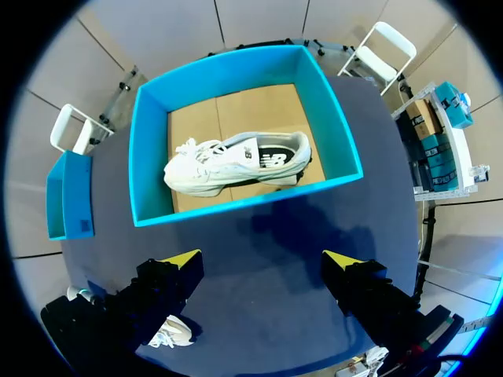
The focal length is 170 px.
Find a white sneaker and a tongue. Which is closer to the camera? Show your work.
White sneaker: at (271, 159), depth ≈ 31.3 cm
Tongue: at (244, 153), depth ≈ 25.4 cm
Compare the depths: 25.4 < 31.3
Closer: tongue
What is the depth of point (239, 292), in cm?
33.4
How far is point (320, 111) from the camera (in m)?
0.286
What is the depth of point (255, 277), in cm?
33.8
